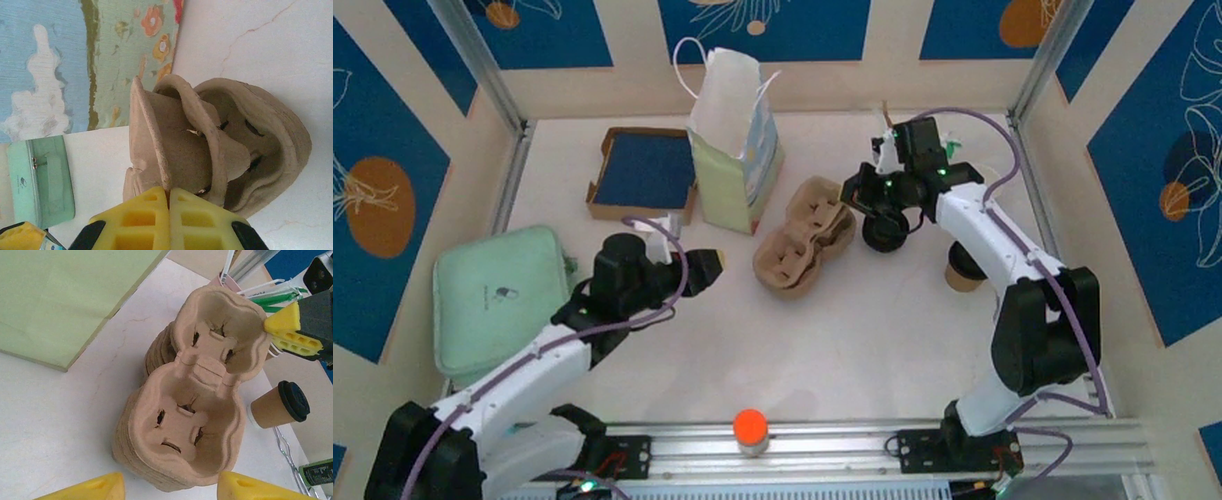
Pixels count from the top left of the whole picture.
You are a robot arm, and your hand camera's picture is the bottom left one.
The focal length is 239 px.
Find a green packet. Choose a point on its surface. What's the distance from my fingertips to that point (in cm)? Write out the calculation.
Where the fingertips would meet: at (170, 484), depth ≈ 9.4 cm
Green packet: at (330, 470), depth ≈ 51.3 cm
Forward = object depth − fingertip depth = 51.3 − 9.4 = 41.9 cm
Right of the fingertips ≈ 35.5 cm
Down from the fingertips ≈ 12.9 cm
Distance = √(forward² + right² + down²) = √(41.9² + 35.5² + 12.9²) = 56.4 cm
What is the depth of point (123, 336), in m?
0.365
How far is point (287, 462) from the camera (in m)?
0.544
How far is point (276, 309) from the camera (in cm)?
42.9
